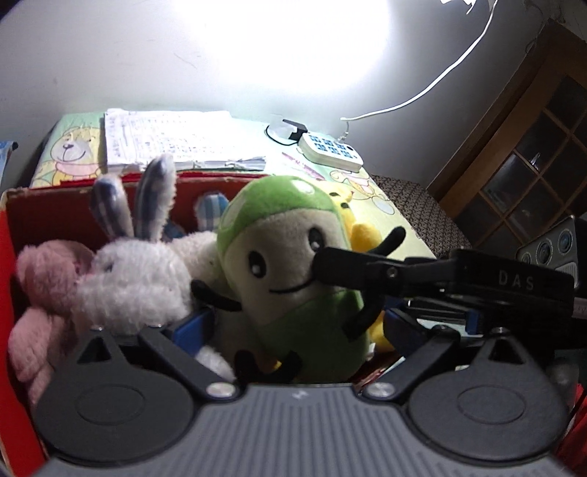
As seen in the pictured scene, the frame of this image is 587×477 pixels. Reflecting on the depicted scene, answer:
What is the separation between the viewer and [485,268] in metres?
0.086

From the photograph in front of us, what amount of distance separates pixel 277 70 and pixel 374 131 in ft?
1.523

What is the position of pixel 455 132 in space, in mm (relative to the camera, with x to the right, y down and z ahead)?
(771, -562, 1144)

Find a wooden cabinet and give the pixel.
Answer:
(532, 165)

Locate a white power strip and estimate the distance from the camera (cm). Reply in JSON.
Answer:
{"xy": [330, 150], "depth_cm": 63.2}

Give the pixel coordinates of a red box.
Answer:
[44,213]

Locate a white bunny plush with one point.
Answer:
(136, 275)

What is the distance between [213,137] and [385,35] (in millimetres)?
556

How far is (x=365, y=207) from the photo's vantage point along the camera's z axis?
1.919ft

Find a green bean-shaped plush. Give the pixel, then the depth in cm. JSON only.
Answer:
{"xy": [294, 279], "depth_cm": 12.6}

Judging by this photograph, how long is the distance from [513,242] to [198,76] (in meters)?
1.624

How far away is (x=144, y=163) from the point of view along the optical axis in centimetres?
33.6

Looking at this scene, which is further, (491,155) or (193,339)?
(491,155)

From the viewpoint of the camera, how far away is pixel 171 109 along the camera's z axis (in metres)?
0.494

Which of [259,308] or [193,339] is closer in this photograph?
[193,339]

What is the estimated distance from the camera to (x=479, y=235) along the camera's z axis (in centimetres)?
136.0

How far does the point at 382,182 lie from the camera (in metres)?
1.090

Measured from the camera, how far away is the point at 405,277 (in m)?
0.115

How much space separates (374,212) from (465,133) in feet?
3.516

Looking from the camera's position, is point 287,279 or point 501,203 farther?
point 501,203

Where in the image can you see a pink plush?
(44,294)

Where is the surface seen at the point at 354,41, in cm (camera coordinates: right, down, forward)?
(13.6, -52.6, 55.8)

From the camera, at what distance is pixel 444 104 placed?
93.6 centimetres
